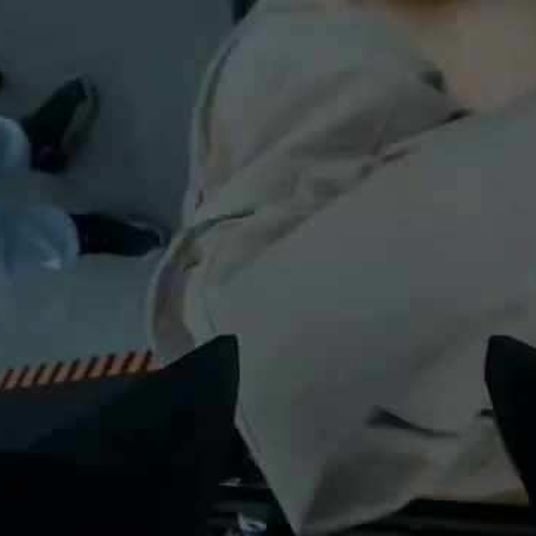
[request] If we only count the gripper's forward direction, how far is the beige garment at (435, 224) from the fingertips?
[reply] roughly 29 millimeters
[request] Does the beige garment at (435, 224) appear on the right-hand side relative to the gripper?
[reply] yes
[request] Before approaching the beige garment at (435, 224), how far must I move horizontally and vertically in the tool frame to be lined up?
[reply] right 20 millimeters and up 22 millimeters
